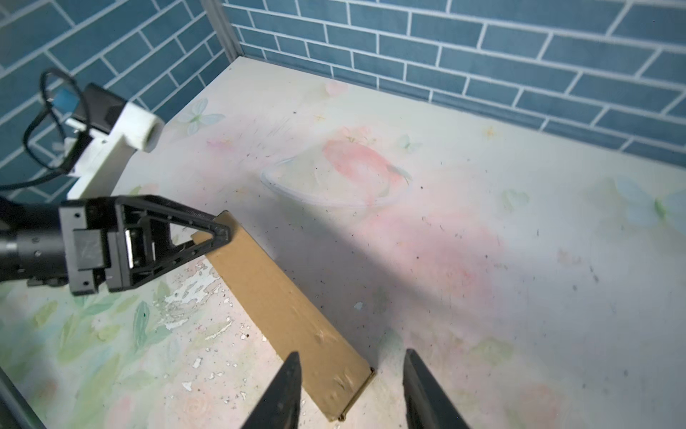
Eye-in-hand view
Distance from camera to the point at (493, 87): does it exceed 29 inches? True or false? false
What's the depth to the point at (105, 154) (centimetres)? roughly 18.8 centimetres
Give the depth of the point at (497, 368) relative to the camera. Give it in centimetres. roughly 28.5 centimetres
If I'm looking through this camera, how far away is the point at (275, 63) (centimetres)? roughly 66.7 centimetres
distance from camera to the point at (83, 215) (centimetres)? roughly 16.7 centimetres
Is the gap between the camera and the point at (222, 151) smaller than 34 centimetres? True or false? false
